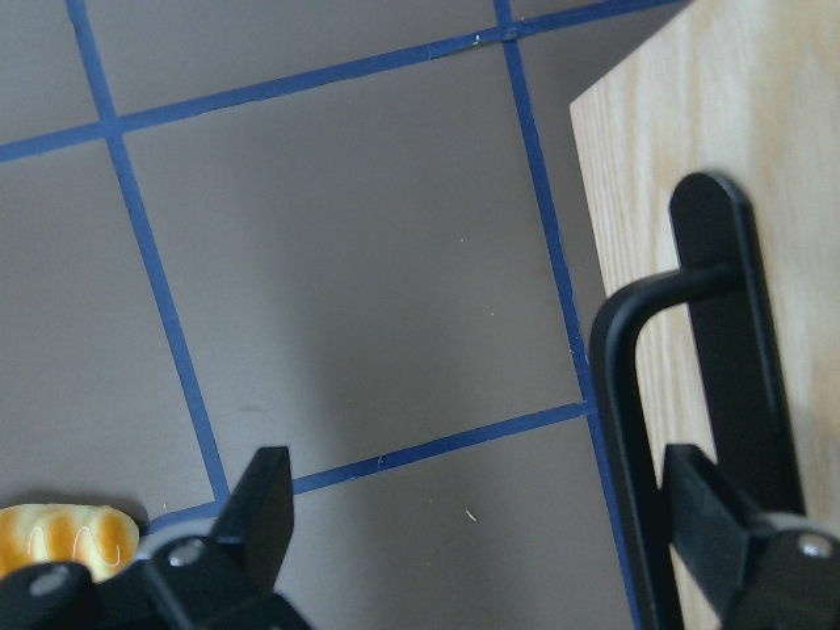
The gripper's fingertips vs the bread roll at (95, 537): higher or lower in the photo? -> higher
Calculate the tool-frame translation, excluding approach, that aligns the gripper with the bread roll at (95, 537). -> 20.3 cm to the left; 12.3 cm down
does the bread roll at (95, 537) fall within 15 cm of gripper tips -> nope
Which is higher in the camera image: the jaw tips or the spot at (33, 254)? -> the spot at (33, 254)
